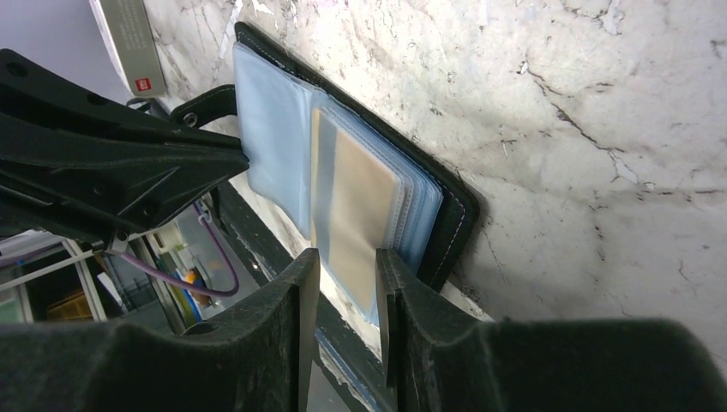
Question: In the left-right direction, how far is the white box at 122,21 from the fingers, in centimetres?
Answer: Left 20.8 centimetres.

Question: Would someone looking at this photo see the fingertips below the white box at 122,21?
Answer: Yes.

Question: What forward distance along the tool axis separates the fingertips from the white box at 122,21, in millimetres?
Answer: 259 millimetres.

